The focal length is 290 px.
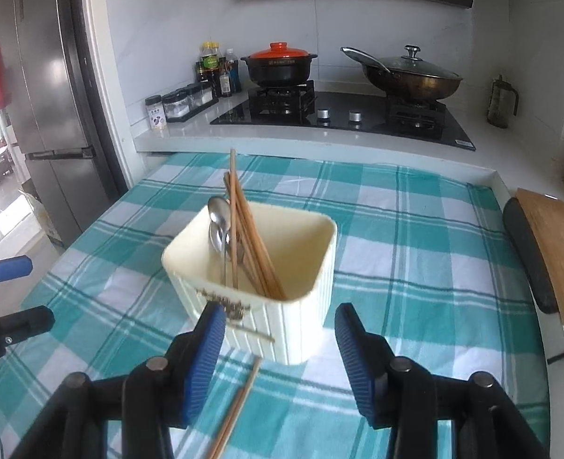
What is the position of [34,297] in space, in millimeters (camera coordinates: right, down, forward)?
(-466, 128, 381)

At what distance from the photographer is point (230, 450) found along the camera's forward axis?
0.225m

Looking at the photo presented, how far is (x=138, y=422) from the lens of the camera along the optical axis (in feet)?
0.170

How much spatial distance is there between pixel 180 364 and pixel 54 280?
52.9 cm

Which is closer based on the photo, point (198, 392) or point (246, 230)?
point (198, 392)

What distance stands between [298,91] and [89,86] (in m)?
0.657

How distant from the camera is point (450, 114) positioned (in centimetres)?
81.2

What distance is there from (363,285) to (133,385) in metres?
0.357

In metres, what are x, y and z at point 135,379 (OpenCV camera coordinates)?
(-0.042, 0.043, 0.066)

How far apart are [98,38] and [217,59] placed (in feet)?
1.768

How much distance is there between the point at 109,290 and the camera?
399 mm

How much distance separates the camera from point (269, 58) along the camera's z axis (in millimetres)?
749

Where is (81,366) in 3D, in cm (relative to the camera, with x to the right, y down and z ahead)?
(-27.4, 18.7, 29.1)

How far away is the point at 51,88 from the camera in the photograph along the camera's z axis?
70.2 cm

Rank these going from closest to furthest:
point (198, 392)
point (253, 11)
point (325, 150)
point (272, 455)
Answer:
point (198, 392)
point (272, 455)
point (325, 150)
point (253, 11)

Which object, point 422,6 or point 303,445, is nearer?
point 303,445

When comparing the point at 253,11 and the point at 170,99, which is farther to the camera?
the point at 253,11

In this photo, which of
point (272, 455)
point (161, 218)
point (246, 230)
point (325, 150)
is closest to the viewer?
point (272, 455)

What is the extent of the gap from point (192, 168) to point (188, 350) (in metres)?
0.672

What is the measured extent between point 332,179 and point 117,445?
599 mm

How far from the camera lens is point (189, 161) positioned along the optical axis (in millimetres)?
724

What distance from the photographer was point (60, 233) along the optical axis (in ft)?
4.602

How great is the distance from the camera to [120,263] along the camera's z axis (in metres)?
0.444
